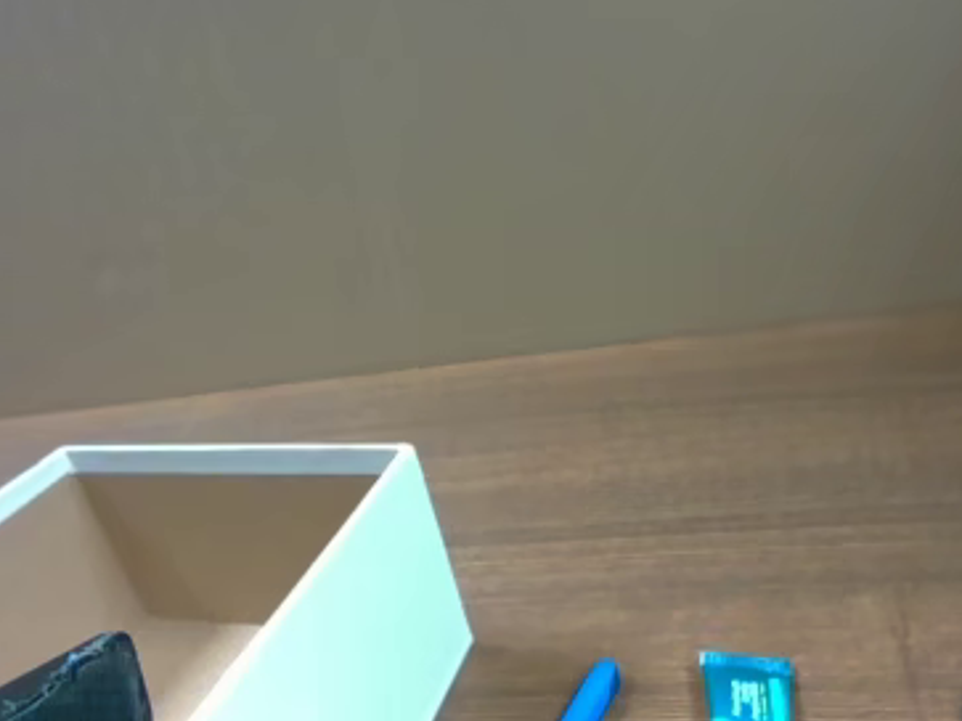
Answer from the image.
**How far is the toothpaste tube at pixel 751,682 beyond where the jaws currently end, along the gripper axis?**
approximately 0.17 metres

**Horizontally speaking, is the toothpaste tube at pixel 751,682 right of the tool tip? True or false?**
true

